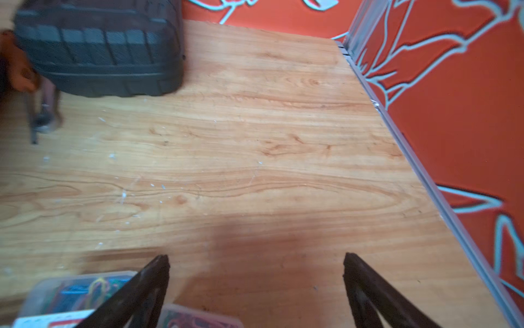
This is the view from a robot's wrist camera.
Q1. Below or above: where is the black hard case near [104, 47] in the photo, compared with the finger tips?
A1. Above.

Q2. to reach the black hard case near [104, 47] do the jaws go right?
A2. No.

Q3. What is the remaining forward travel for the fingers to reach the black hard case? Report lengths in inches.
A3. 5.0 inches.

